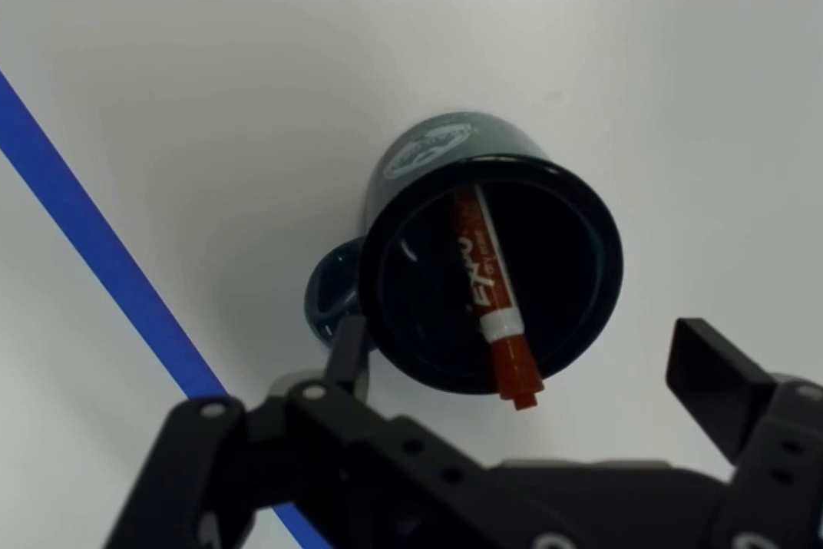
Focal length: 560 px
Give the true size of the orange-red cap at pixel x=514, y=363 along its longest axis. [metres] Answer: 0.028m
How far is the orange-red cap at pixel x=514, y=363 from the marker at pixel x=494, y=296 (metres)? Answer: 0.027m
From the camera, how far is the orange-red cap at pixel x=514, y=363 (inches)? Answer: 8.5in
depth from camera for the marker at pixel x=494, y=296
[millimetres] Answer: 224mm
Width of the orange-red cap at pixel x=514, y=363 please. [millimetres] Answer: 17mm
